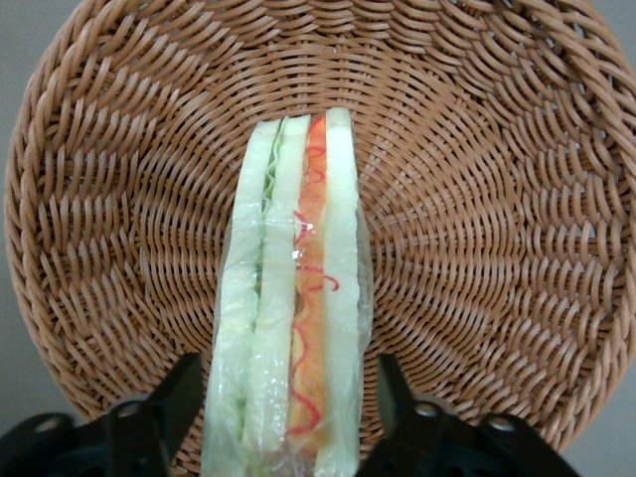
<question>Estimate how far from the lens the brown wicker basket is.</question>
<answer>19.6 cm</answer>
